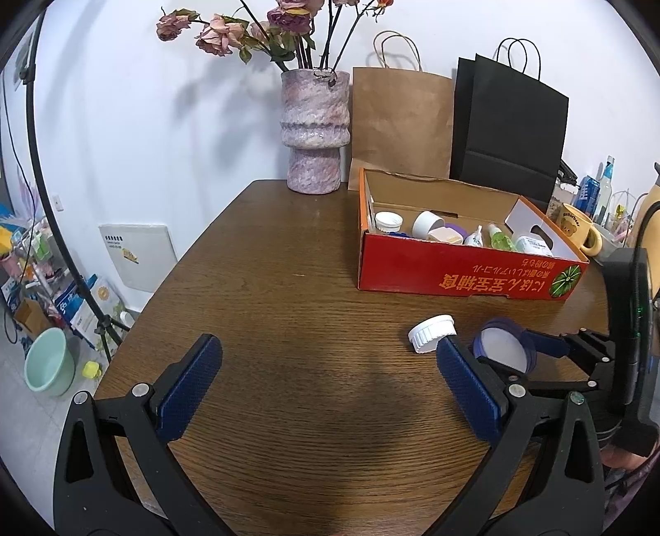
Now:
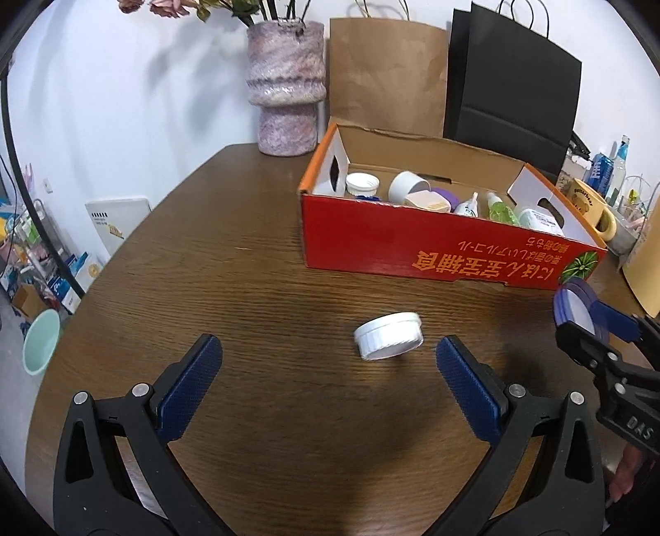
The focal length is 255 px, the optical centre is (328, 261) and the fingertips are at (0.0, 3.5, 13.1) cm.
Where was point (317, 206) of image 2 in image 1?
[372, 242]
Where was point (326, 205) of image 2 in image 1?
[378, 241]
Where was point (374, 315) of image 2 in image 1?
[416, 322]
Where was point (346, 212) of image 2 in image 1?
[391, 246]
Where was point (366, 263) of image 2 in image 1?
[405, 285]
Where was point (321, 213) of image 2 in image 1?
[374, 247]
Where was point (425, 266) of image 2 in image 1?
[449, 286]
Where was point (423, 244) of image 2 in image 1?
[444, 269]
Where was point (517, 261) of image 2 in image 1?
[516, 277]
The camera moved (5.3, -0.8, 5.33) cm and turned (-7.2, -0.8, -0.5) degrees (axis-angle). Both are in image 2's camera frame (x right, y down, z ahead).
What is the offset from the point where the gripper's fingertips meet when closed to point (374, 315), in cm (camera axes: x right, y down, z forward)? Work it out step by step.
Same point in image 1: (416, 322)
Lens distortion: too large to triangulate
Estimated depth: about 17.9 cm
Right of the camera = (x - centre x) * depth / focal length = (374 - 328) * 17.9 / 255 = 3.2 cm
Down from the camera = (y - centre y) * depth / focal length = (315 - 261) * 17.9 / 255 = 3.8 cm
Offset = (right, down, depth) - fingertips = (3.2, 3.8, 17.9) - (0.0, 3.5, 13.1) = (3.2, 0.3, 4.8) cm
Would the fingertips close on that exact spot? no
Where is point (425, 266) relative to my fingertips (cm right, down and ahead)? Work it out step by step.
Same point in image 1: (449, 286)
Lens distortion: too large to triangulate
Estimated depth: about 19.3 cm
Right of the camera: about 7.8 cm
Down from the camera: about 0.5 cm
Offset = (right, down, depth) - fingertips = (7.8, 0.5, 19.3) - (0.0, 3.5, 13.1) = (7.8, -3.0, 6.2) cm
Would the fingertips close on that exact spot? no
